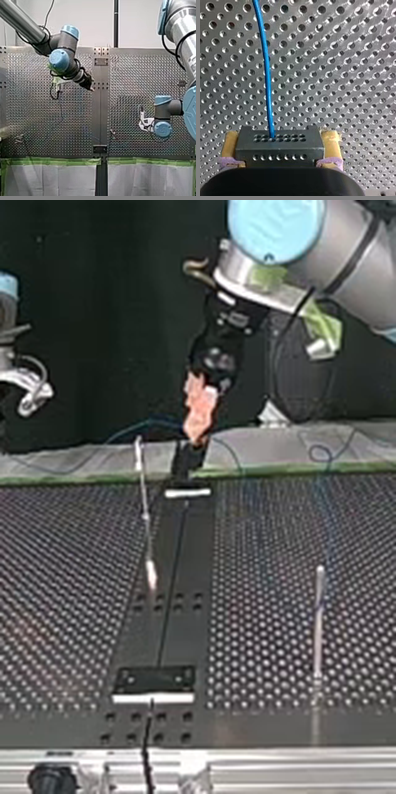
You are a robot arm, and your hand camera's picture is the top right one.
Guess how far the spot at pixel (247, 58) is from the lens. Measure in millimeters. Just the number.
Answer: 303
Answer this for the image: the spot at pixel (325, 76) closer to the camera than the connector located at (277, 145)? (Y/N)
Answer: N
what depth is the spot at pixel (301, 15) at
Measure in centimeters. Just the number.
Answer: 27.4
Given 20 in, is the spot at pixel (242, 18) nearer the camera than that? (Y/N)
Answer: Y
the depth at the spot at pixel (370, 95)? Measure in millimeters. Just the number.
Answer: 344
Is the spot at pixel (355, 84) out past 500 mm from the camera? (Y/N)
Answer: N
